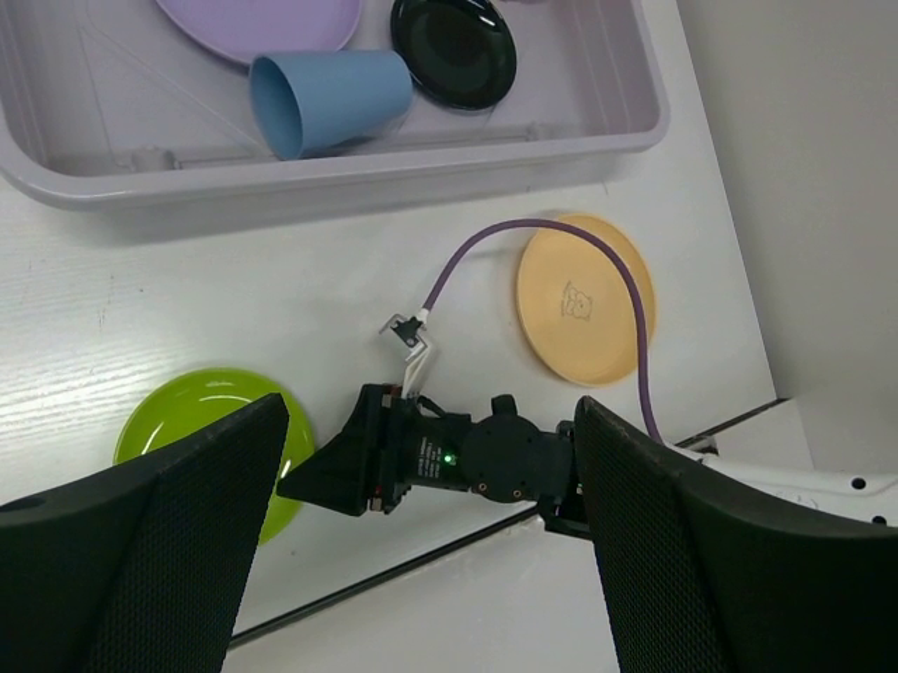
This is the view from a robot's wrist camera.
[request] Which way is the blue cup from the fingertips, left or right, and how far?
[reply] 10.5 cm to the left.
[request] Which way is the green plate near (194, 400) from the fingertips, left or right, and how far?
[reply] 20.2 cm to the left.
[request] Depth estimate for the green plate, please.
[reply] 44.4 cm.
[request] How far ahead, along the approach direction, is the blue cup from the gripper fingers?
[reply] 35.3 cm.
